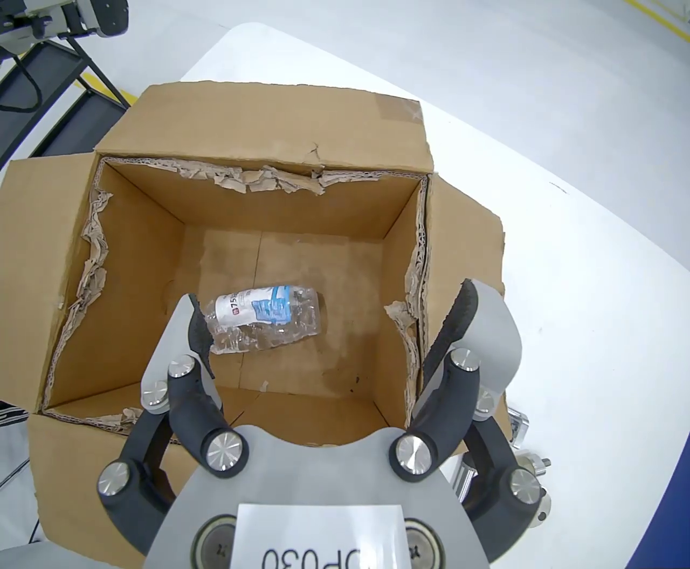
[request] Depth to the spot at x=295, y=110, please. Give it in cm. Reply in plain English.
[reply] Estimated at 24.7cm.
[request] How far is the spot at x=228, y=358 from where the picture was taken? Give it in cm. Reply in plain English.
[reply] Around 35.0cm.
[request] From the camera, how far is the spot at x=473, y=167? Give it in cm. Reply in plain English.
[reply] Close to 38.9cm.
